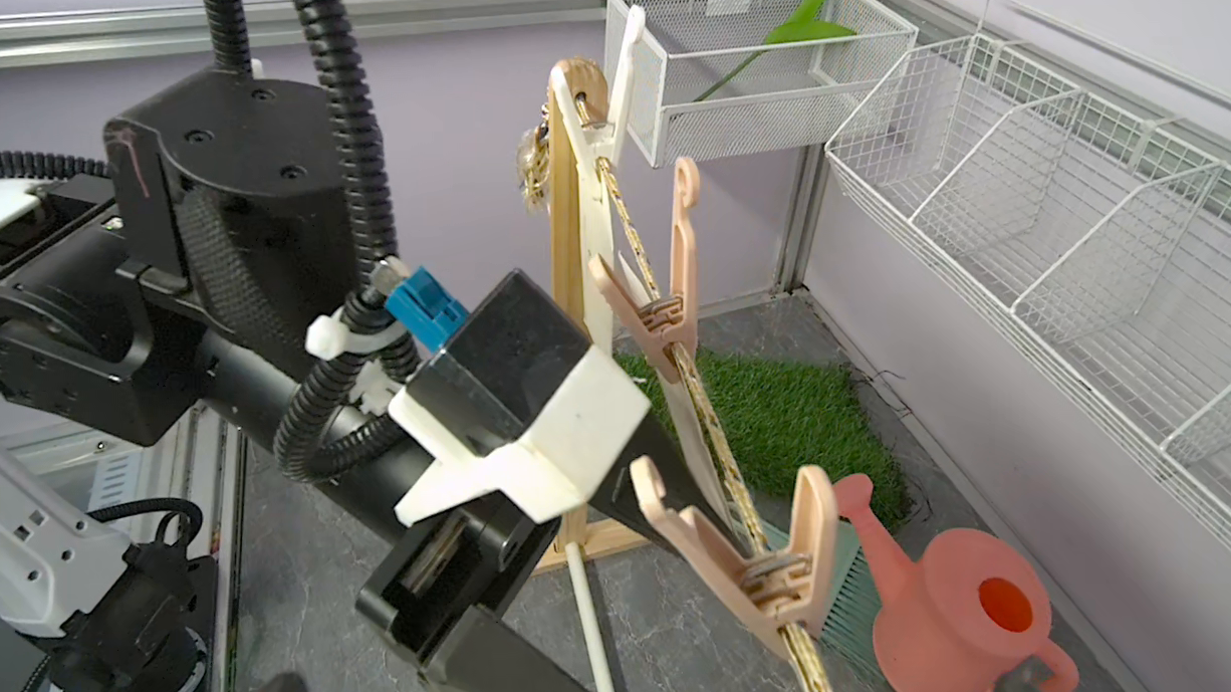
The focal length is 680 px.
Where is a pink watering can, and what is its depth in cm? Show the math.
Position in the image: (967, 604)
Edge pixels: (880, 608), (1032, 569)
Apparent size = √((1032 - 880)² + (608 - 569)²) = 157 px
Real size ≈ 11.7 cm
Depth = focal length · real size / apparent size = 680 · 11.7 / 157 = 50.7 cm
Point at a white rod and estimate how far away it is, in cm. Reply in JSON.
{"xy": [578, 579], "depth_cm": 61.4}
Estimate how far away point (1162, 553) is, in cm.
55.5
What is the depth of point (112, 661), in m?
0.46
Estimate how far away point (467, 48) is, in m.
0.66
